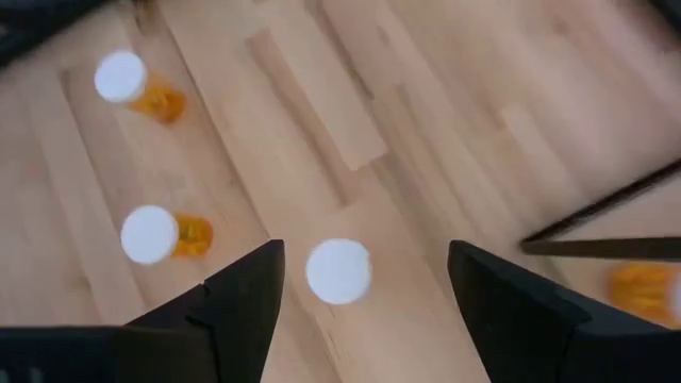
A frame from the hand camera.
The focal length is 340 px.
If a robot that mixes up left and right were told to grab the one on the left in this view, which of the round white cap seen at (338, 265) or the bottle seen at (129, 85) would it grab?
the round white cap
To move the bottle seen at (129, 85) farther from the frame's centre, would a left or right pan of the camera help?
right
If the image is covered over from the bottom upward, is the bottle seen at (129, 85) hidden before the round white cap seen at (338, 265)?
no
